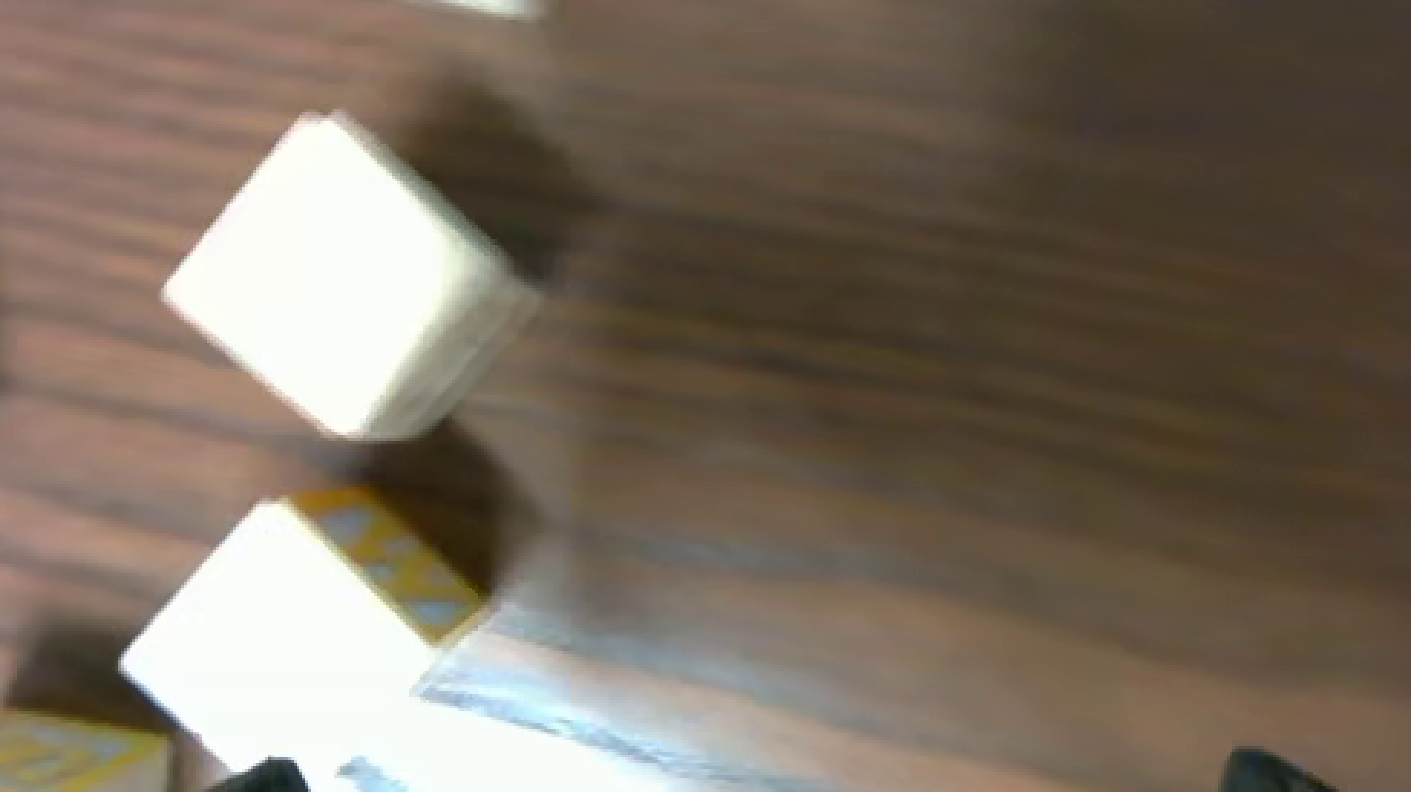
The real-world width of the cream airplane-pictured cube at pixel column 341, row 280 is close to four centimetres.
